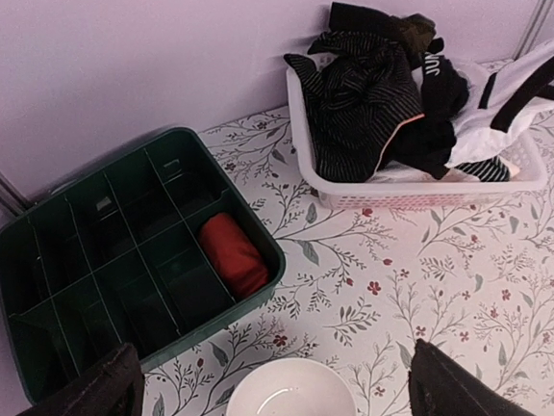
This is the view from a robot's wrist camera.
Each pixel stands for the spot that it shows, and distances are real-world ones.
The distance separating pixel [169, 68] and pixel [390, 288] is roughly 39.3 cm.
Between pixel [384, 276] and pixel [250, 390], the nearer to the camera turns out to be pixel [250, 390].
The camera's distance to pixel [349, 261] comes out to 39.4 cm.
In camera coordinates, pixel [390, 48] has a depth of 36.0 cm.
